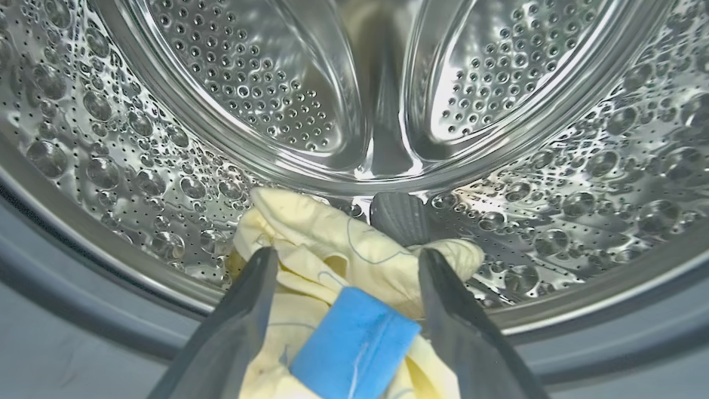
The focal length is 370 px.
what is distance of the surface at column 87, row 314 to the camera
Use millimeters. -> Around 163 mm
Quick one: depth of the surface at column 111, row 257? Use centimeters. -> Around 18.6 cm
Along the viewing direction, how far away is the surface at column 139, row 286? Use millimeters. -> Around 188 mm
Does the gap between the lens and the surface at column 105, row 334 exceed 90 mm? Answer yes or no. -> Yes
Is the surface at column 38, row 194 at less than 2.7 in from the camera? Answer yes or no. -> No
